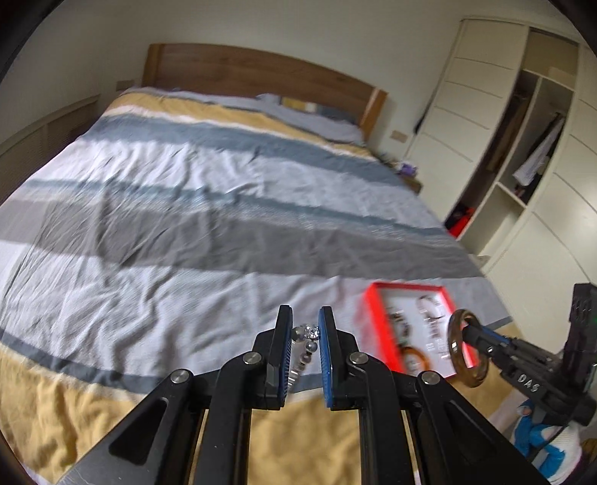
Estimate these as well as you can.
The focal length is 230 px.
the wooden headboard at (262, 79) vs the bed at (186, 222) closest: The bed
range to the point at (268, 126): 116.7 cm
depth to the point at (186, 163): 62.4 cm
distance the wooden headboard at (262, 79) to the point at (173, 196): 135.9 cm
estimated depth of the point at (370, 368): 6.9 cm
